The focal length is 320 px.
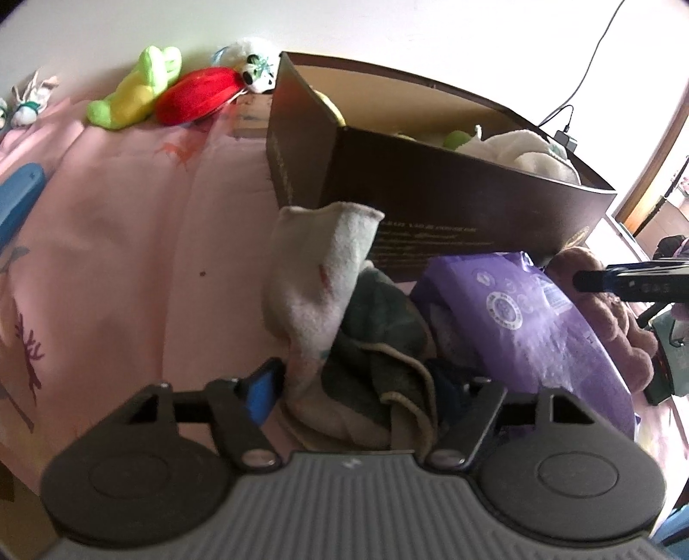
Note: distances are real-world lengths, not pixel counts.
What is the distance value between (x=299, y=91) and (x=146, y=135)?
0.282m

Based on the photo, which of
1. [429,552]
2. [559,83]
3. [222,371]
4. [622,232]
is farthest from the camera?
[559,83]

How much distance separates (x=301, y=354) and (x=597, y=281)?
0.236 metres

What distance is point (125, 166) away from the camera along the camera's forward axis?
26.3 centimetres

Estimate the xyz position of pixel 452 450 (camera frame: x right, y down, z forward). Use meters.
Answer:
(0.021, 0.036, 0.063)

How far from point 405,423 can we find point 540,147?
26.0cm

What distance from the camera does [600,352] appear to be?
151 millimetres

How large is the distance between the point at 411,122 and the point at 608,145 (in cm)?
109.4

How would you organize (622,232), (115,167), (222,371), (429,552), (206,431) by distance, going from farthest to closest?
(622,232)
(115,167)
(222,371)
(206,431)
(429,552)

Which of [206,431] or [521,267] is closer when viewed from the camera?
[206,431]

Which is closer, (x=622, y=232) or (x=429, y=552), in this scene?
(x=429, y=552)

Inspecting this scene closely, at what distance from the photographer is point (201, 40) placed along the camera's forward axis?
14.89 inches

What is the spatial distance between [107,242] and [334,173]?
0.652 ft

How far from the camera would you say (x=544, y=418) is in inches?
2.69

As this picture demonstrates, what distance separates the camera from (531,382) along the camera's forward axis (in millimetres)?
125

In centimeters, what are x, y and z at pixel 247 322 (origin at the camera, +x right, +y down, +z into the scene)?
(-6.3, 2.0, 18.0)

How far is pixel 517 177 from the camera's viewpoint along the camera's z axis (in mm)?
166

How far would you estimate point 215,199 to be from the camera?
249 mm

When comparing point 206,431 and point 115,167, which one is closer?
point 206,431

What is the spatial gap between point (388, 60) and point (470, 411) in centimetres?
65.2

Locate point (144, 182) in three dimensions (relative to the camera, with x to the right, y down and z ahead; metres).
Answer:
(-0.212, -0.106, 0.259)

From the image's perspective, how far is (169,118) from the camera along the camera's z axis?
12.76 inches

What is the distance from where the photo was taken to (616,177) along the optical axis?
3.359 feet
